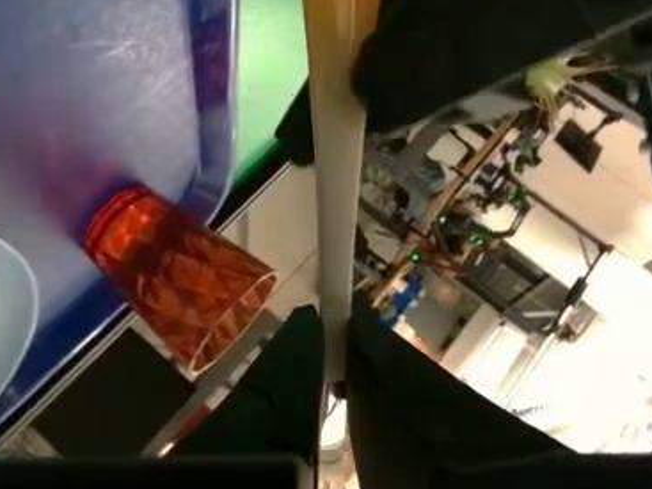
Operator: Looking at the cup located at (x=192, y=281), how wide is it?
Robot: 7.4 centimeters
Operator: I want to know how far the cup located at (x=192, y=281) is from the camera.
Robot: 37.9 centimeters
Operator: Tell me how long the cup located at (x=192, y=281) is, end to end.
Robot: 12.9 centimeters
